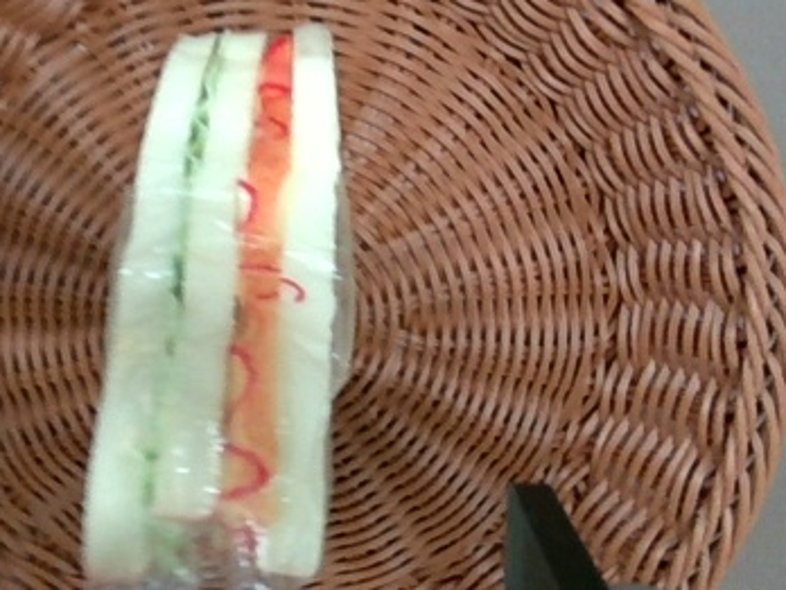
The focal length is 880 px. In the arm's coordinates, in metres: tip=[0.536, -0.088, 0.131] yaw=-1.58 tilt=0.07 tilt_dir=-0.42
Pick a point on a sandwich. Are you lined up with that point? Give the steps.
Sandwich: at (226, 344)
Going straight down, the gripper lands at: (257, 476)
Offset right in the picture: about -0.006 m
Offset up in the picture: about 0.025 m
Picture right, in the arm's axes = (cos(yaw), sin(yaw)) = (cos(-1.58), sin(-1.58)) = (-0.009, -1.000)
Picture up, in the arm's axes = (-sin(yaw), cos(yaw)) = (1.000, -0.009)
Move = offset right * picture right + offset up * picture up = -0.006 * (-0.009, -1.000) + 0.025 * (1.000, -0.009) = (0.025, 0.006) m
New position = tip + move = (0.536, -0.088) + (0.025, 0.006) = (0.561, -0.082) m
Distance to move = sqrt(0.025^2 + 0.006^2) = 0.026 m
Lined up (within 0.02 m)? 0.026 >= 0.02, so no
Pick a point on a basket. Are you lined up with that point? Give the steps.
Basket: at (586, 231)
Going straight down, the gripper lands at: (257, 476)
Offset right in the picture: about 0.102 m
Offset up in the picture: about 0.035 m
Picture right, in the arm's axes = (cos(yaw), sin(yaw)) = (cos(-1.58), sin(-1.58)) = (-0.009, -1.000)
Picture up, in the arm's axes = (-sin(yaw), cos(yaw)) = (1.000, -0.009)
Move = offset right * picture right + offset up * picture up = 0.102 * (-0.009, -1.000) + 0.035 * (1.000, -0.009) = (0.034, -0.102) m
New position = tip + move = (0.536, -0.088) + (0.034, -0.102) = (0.570, -0.190) m
Distance to move = sqrt(0.034^2 + (-0.102)^2) = 0.108 m
Lined up (within 0.02 m)? 0.108 >= 0.02, so no
